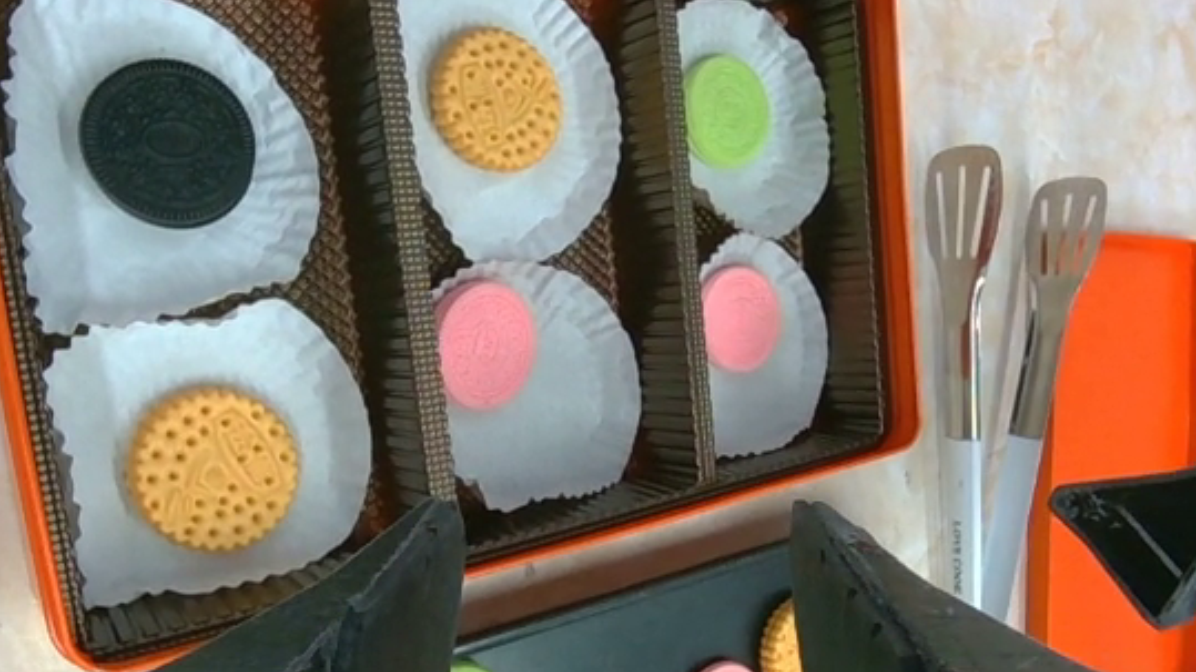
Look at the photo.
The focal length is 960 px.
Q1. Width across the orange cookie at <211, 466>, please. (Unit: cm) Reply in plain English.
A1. The orange cookie at <211, 466>: about 4.8 cm.

